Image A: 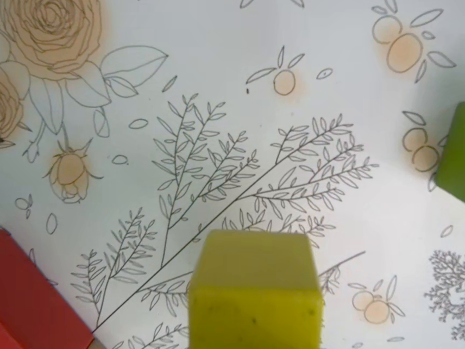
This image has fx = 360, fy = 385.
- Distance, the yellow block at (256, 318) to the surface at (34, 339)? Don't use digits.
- Ten centimetres
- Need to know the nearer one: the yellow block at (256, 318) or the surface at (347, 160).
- The yellow block at (256, 318)
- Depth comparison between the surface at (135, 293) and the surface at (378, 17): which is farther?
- The surface at (135, 293)
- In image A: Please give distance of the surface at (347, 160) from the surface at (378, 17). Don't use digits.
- Five centimetres
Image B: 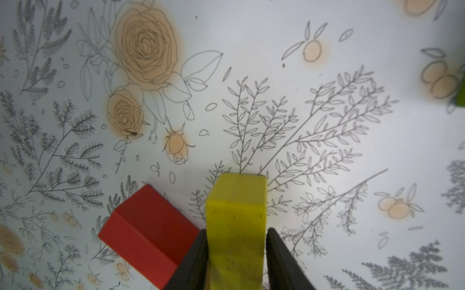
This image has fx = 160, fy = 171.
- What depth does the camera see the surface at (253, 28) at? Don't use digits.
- Eight centimetres
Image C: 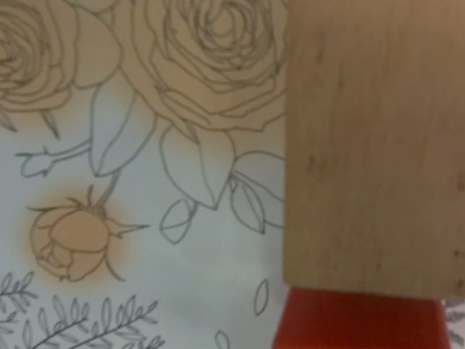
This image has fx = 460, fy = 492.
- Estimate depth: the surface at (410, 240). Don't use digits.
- Six centimetres
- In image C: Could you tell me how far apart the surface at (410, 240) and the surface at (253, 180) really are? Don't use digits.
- Four centimetres
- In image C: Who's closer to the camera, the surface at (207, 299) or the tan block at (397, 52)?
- The tan block at (397, 52)
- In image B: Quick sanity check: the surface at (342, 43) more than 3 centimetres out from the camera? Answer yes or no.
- Yes
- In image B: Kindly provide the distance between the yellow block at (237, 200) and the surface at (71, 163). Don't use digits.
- Fourteen centimetres
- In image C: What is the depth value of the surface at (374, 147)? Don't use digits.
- Six centimetres
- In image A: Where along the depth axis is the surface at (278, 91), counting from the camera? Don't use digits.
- Thirteen centimetres
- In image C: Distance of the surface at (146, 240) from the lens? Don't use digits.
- Eleven centimetres
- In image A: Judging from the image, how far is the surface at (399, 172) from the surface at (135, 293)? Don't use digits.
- Twelve centimetres
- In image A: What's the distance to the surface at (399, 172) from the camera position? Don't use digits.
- Fourteen centimetres
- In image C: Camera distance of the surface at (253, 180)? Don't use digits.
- Ten centimetres
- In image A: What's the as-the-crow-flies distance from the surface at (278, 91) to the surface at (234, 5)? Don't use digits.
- Three centimetres
